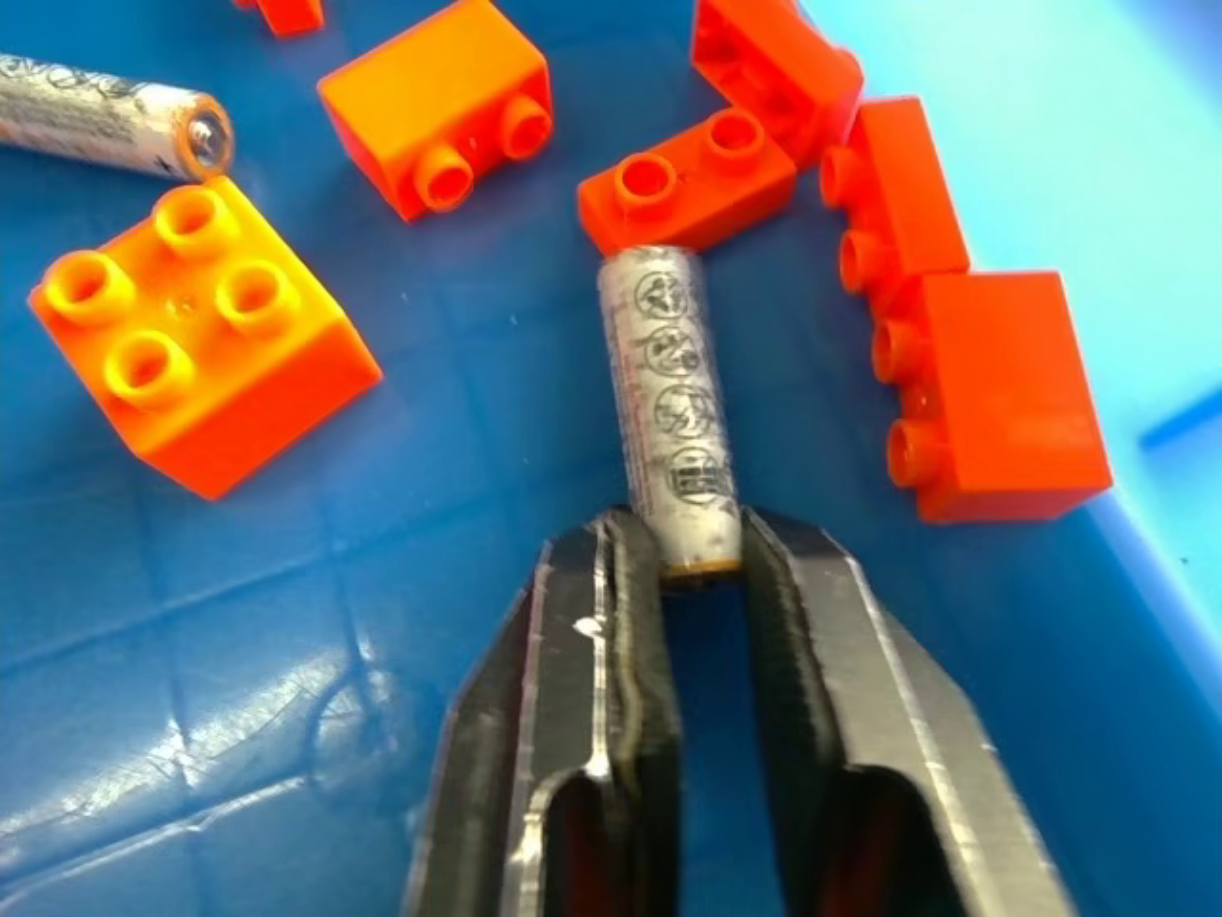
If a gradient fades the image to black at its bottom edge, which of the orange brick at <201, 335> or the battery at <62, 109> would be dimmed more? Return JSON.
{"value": "the orange brick"}

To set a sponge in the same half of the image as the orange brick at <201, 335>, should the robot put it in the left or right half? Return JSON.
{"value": "left"}

